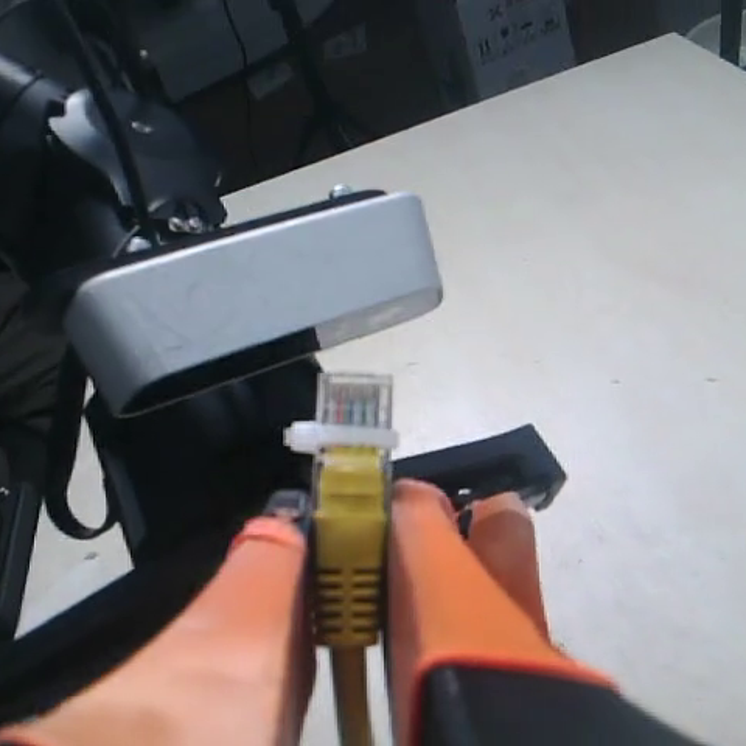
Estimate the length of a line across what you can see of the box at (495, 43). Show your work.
Physical size ~ 33.4 cm
Edges: (431, 55), (569, 30)
Size in pixels = sqrt((569 - 431)**2 + (55 - 30)**2) = 140 px
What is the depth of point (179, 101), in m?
1.776
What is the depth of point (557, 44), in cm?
167.2
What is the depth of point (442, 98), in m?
1.934
